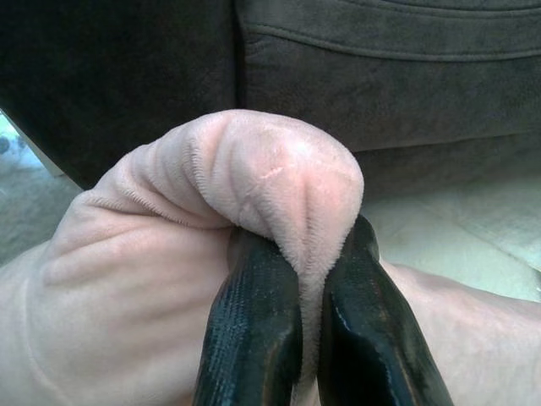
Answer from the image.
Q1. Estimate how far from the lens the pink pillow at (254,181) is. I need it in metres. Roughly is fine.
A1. 0.07 m

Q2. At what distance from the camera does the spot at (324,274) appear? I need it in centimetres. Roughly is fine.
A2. 7 cm

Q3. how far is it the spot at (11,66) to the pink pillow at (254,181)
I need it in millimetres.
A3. 297 mm

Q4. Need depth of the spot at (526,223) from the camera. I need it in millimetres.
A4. 634 mm

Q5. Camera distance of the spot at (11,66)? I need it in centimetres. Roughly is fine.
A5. 27 cm

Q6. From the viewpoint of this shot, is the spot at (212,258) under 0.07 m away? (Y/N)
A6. N

